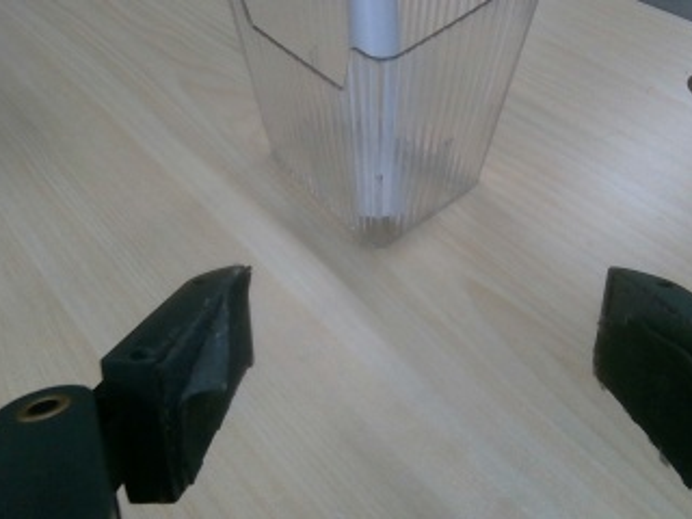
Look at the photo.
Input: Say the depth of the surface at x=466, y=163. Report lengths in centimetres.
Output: 23.4
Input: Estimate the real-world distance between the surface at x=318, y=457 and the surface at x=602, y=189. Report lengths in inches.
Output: 8.3
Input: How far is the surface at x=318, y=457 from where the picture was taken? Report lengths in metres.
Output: 0.182
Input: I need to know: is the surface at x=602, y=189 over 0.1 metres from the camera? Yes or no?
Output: Yes.
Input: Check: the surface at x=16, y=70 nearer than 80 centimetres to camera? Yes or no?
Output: Yes.
